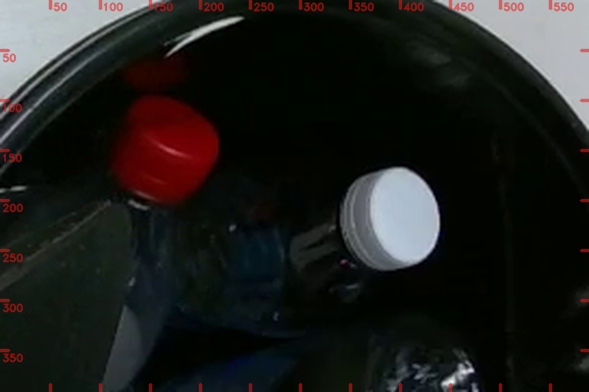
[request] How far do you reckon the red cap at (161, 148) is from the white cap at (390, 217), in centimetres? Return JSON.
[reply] {"estimate_cm": 7.3}
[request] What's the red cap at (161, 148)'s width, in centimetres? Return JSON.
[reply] {"estimate_cm": 3.1}
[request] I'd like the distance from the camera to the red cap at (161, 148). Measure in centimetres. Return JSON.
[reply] {"estimate_cm": 25.5}
